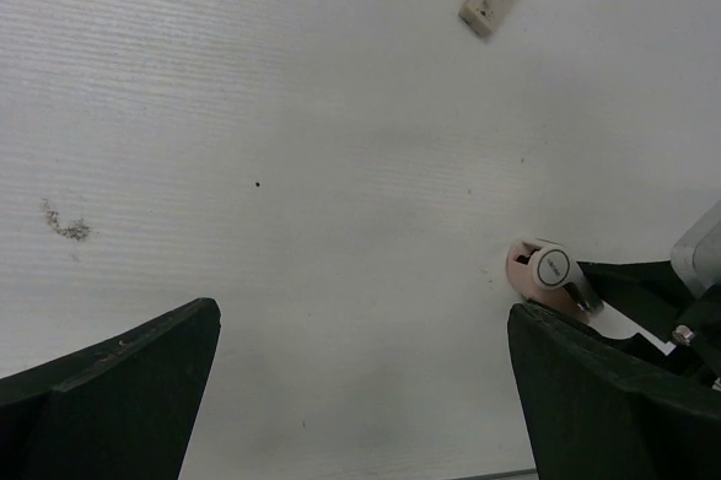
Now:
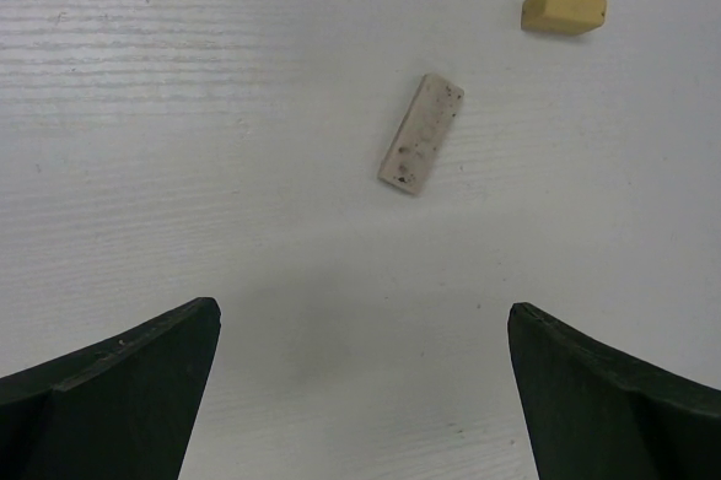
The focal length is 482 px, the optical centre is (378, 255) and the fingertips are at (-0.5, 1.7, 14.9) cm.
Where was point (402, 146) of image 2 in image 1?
out of view
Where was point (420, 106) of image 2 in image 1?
out of view
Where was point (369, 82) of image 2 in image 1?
out of view
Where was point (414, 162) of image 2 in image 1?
[494, 2]
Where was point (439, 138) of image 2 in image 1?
out of view
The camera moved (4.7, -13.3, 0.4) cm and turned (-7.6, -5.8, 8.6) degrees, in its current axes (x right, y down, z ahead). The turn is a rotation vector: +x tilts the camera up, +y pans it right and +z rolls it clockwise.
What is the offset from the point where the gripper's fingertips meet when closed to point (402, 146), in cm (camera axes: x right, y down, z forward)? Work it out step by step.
In image 1: out of view, so can't triangulate
Depth ≈ 22.0 cm
Right of the camera = (x − centre x) × depth / focal length = (402 − 378) × 22.0 / 482 = 1.1 cm
Down from the camera = (y − centre y) × depth / focal length = (146 − 255) × 22.0 / 482 = -5.0 cm
From the fingertips = (right, down, depth) − fingertips = (1.1, -5.0, 22.0) − (-0.5, 1.7, 14.9) = (1.6, -6.7, 7.1) cm
Between the fingers? no
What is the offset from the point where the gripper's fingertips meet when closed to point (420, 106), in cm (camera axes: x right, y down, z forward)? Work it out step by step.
In image 1: out of view, so can't triangulate
Depth ≈ 21.9 cm
Right of the camera = (x − centre x) × depth / focal length = (420 − 378) × 21.9 / 482 = 1.9 cm
Down from the camera = (y − centre y) × depth / focal length = (106 − 255) × 21.9 / 482 = -6.8 cm
From the fingertips = (right, down, depth) − fingertips = (1.9, -6.8, 21.9) − (-0.5, 1.7, 14.9) = (2.4, -8.5, 7.0) cm
Between the fingers? no
